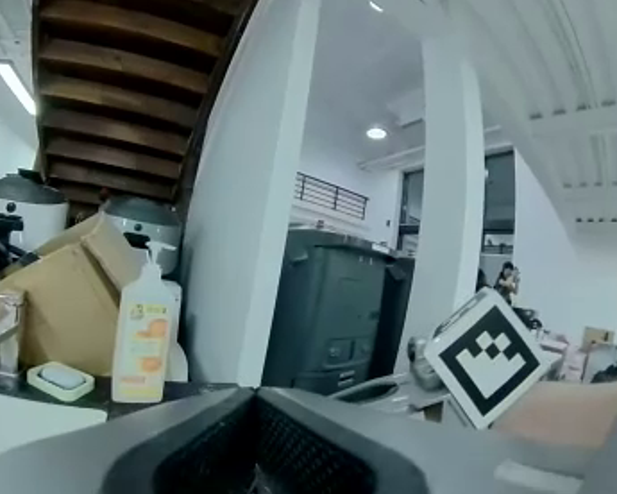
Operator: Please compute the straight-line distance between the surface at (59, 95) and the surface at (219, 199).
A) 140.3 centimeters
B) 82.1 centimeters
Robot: A) 140.3 centimeters
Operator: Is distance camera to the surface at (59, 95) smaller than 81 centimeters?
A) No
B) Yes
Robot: A) No
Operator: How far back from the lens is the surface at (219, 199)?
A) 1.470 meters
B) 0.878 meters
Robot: A) 1.470 meters
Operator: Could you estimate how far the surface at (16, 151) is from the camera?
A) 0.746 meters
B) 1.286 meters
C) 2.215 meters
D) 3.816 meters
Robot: C) 2.215 meters
